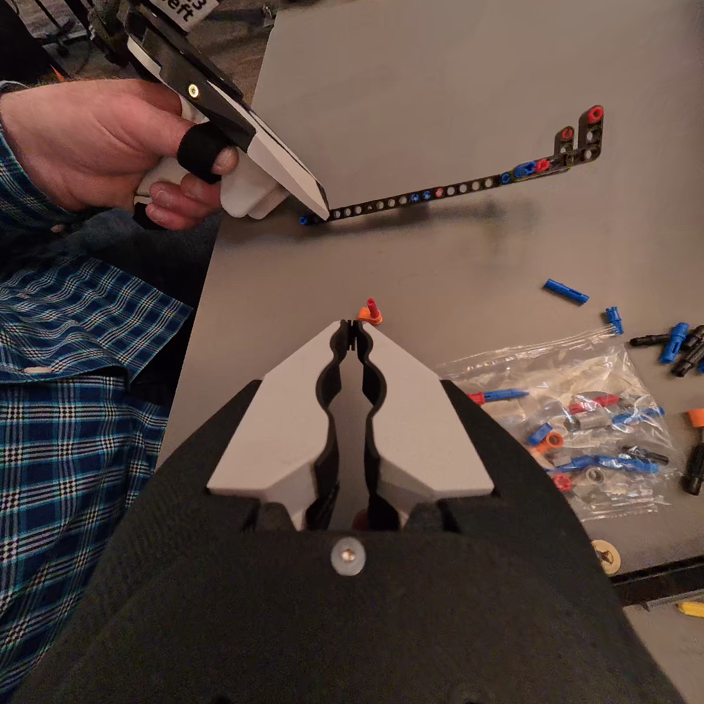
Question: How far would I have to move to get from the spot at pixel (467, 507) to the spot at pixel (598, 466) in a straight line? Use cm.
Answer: ~12.9 centimetres

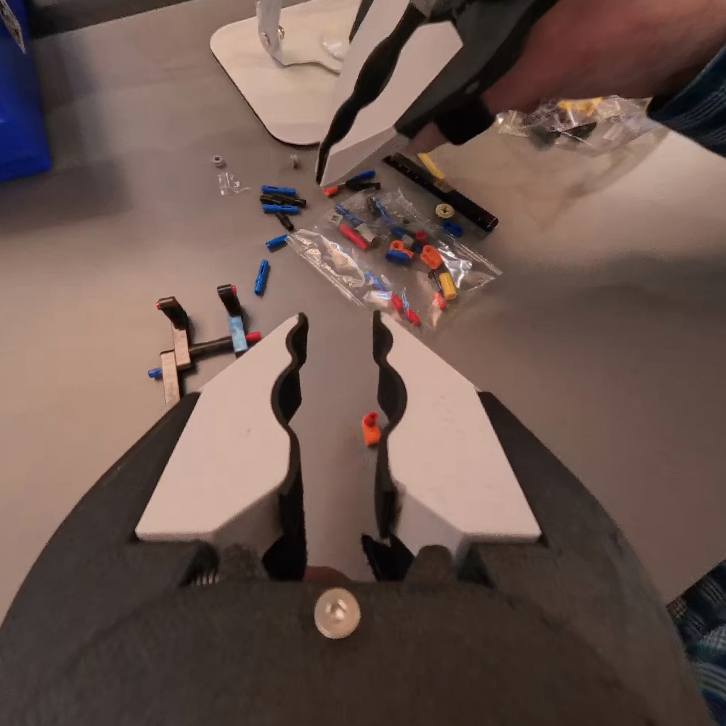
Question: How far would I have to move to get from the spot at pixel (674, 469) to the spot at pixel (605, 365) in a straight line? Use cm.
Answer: ~6.4 centimetres

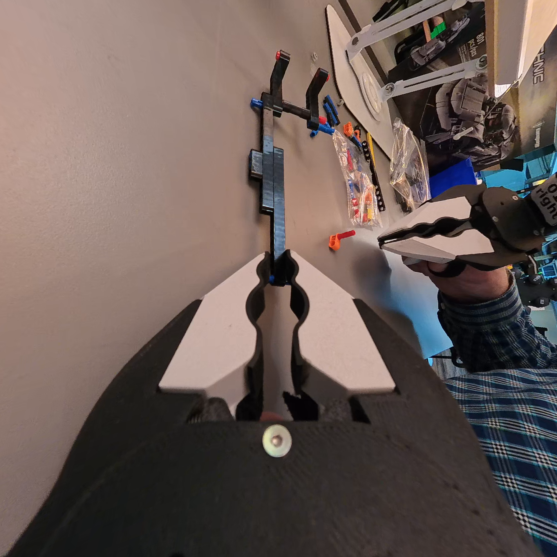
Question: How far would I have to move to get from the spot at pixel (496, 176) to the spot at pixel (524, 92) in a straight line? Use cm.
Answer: ~375.7 centimetres

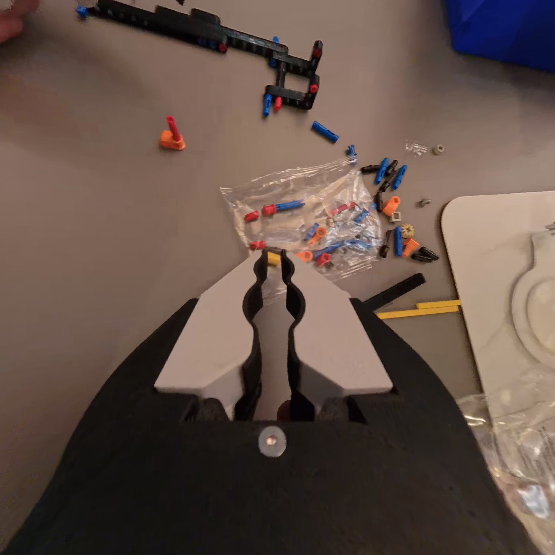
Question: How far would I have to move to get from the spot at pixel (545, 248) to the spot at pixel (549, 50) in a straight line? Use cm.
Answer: ~20.4 centimetres

